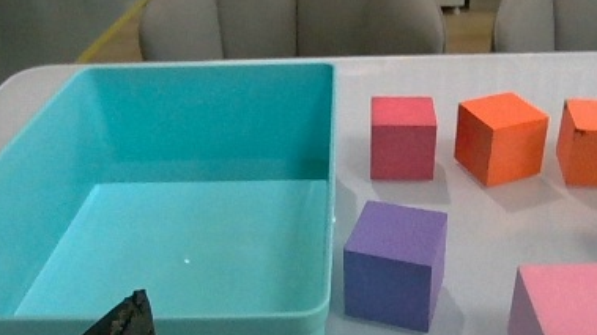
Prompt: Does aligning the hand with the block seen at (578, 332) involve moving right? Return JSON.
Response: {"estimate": true}

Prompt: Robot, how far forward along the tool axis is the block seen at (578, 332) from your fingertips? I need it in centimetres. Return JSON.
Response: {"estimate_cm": 16.7}

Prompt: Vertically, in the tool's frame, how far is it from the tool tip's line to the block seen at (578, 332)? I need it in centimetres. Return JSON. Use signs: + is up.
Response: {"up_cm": -18.3}

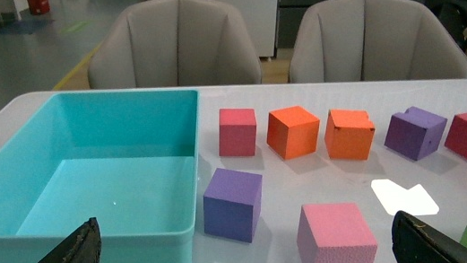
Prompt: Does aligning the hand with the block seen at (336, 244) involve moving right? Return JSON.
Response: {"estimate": true}

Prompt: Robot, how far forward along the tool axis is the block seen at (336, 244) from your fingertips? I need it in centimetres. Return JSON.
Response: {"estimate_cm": 16.5}

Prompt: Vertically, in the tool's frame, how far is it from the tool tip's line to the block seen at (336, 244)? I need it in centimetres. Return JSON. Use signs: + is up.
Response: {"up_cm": -18.4}

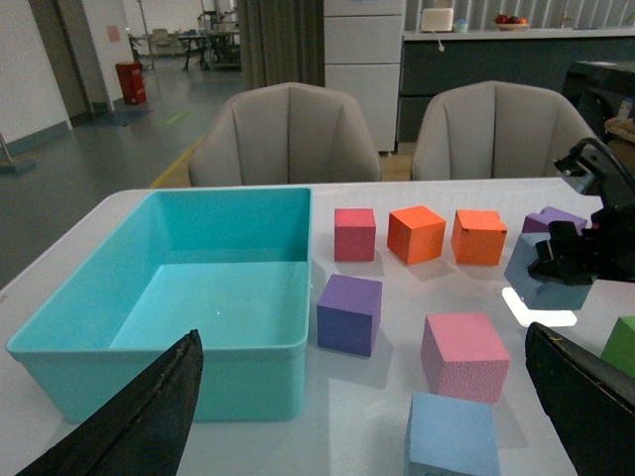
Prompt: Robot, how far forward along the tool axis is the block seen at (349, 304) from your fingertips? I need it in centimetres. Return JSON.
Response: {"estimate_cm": 23.8}

